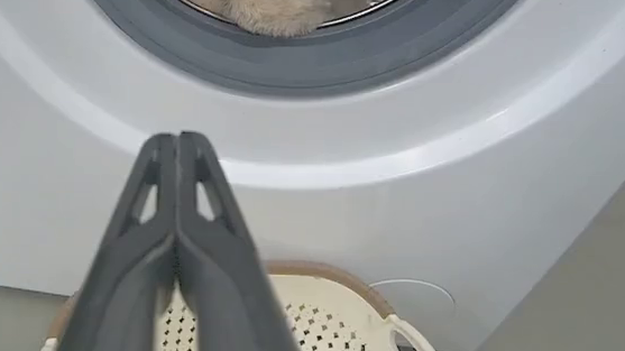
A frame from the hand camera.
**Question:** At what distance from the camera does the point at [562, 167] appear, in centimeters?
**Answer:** Approx. 47 cm

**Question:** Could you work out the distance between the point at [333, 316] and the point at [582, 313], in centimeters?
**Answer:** Approx. 41 cm

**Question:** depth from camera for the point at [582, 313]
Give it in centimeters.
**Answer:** Approx. 81 cm

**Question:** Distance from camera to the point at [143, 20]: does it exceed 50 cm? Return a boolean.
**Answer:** False

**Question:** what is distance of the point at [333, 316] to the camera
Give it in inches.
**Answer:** Approx. 22 in

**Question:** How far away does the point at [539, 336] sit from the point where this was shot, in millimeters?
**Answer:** Approx. 755 mm

